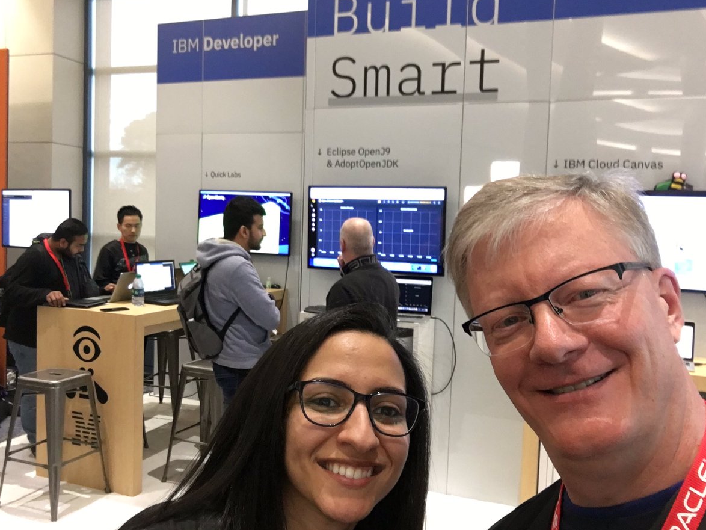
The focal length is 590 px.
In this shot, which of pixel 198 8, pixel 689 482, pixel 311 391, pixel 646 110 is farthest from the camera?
pixel 198 8

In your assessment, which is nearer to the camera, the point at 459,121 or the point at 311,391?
the point at 311,391

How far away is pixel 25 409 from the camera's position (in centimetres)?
431

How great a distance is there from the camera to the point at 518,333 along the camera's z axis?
0.86m

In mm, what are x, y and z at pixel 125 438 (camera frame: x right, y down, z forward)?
(-1445, 1103, 3757)

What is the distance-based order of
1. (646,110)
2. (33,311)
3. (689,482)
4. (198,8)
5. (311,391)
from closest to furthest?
(689,482) → (311,391) → (646,110) → (33,311) → (198,8)

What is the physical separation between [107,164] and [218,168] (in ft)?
9.97

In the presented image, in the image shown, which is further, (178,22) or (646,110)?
(178,22)

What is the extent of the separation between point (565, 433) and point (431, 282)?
320 centimetres

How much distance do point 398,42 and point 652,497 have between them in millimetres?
3667

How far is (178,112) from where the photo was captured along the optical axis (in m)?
5.71

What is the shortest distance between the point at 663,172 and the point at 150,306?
343 centimetres

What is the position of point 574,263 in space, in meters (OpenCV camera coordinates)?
(0.31, 0.00, 0.83)

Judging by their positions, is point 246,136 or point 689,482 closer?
point 689,482

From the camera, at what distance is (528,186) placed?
92 centimetres

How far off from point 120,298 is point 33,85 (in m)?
4.33

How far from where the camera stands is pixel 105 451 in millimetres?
3827

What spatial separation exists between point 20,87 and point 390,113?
5434 millimetres

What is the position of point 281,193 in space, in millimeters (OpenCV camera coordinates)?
(-645, -647, 5358)

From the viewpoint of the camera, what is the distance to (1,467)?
165 inches

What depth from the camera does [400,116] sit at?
4070mm

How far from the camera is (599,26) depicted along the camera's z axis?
357cm

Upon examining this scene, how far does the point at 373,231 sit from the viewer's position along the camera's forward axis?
418cm
